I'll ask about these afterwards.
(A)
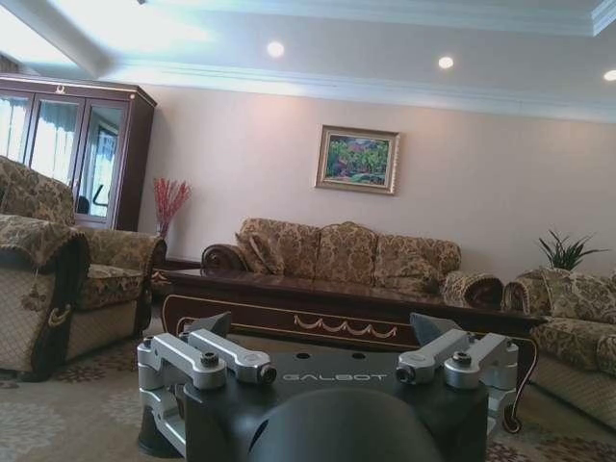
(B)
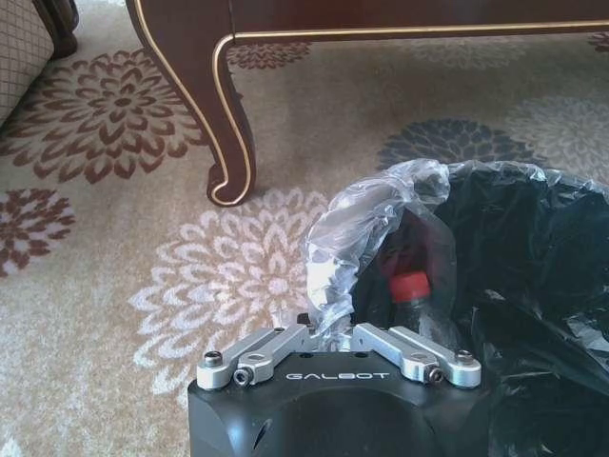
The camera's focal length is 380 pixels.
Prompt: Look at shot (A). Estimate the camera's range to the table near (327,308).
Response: 1.69 metres.

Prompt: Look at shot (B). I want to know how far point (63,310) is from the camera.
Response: 0.58 metres.

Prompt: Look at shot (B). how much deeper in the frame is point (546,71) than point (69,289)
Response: 0.47 metres.

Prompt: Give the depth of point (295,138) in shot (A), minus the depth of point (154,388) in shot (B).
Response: 3.40 metres.

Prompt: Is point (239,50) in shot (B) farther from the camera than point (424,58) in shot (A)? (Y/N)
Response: N.

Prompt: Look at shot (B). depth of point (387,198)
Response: 0.18 metres.

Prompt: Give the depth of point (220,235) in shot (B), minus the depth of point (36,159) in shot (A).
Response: -2.98 metres.

